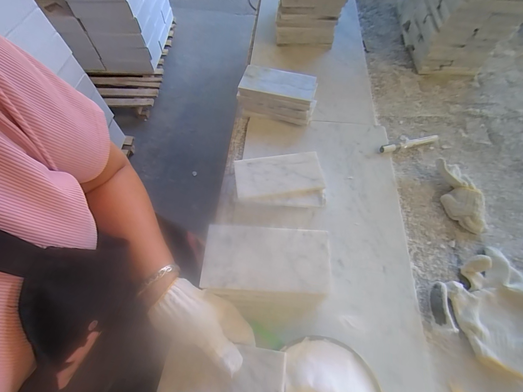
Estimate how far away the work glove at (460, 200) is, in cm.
45.2
